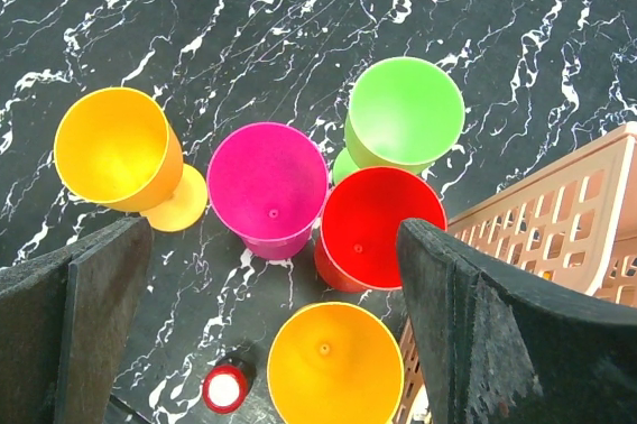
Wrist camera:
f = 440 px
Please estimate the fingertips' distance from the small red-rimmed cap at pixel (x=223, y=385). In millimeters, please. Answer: 248 mm
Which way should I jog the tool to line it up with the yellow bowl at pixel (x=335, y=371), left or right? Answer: right
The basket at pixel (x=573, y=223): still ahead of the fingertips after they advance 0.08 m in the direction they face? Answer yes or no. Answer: no
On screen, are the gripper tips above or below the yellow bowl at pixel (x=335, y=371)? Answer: above
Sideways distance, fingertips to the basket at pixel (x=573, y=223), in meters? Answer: 0.144 m to the right
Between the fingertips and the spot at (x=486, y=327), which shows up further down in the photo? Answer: the spot at (x=486, y=327)
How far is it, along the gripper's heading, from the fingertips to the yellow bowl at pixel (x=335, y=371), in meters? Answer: 0.022 m
